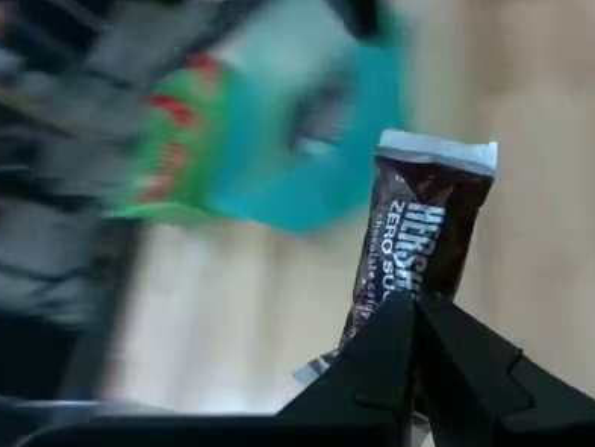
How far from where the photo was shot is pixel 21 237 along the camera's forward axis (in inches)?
130.84

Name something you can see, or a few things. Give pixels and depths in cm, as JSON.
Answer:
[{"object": "dark bar", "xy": [417, 238], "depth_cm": 11.3}]

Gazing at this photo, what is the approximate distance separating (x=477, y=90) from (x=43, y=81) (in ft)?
13.432

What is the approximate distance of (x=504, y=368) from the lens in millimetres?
66

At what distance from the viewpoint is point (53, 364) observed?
7.950 ft

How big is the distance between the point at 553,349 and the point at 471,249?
0.066 metres

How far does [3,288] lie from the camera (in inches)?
123.89

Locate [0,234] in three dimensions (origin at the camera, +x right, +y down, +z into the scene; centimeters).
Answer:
(-177.9, 6.6, 326.6)

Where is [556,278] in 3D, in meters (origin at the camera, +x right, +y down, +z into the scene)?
(0.114, 0.024, 0.201)

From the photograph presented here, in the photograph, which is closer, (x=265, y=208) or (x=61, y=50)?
(x=265, y=208)

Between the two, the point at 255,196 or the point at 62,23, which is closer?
the point at 255,196

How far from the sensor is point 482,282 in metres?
0.228

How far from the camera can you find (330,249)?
32.4 cm

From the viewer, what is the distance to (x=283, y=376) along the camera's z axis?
309 mm

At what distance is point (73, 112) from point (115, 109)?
1.000 feet

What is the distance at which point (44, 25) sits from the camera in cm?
391.8

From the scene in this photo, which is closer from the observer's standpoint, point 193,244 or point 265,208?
point 265,208

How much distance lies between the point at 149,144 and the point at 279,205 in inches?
9.78
